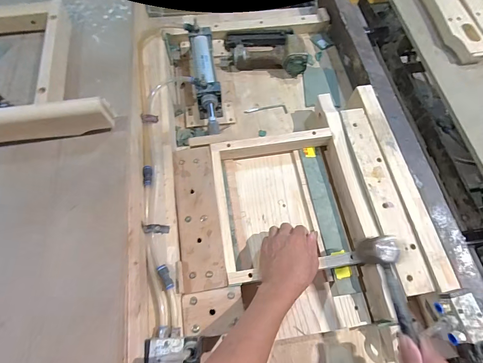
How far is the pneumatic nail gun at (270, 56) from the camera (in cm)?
76.5
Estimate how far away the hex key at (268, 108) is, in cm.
72.1
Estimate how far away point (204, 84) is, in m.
0.655
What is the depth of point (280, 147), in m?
0.548
